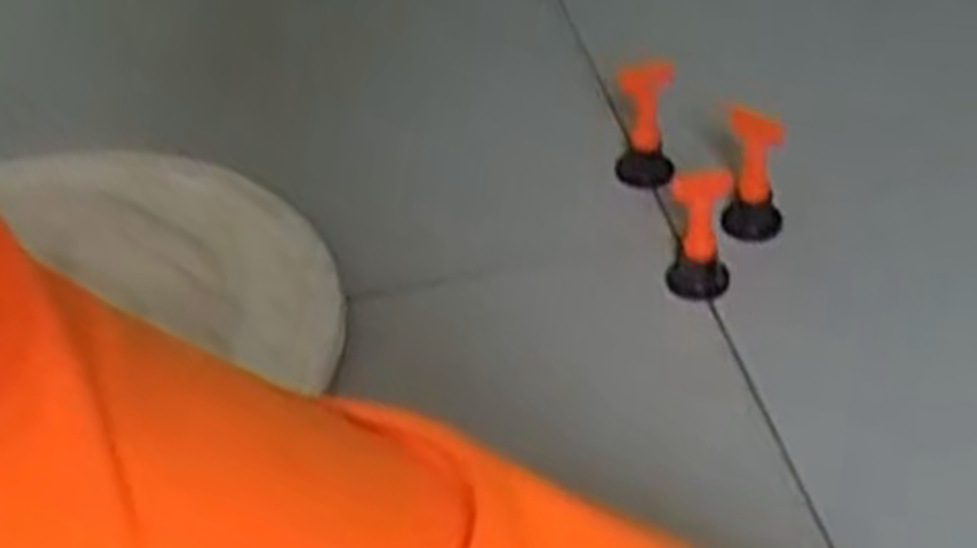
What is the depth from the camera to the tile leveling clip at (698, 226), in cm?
72.8
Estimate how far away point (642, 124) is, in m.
0.79
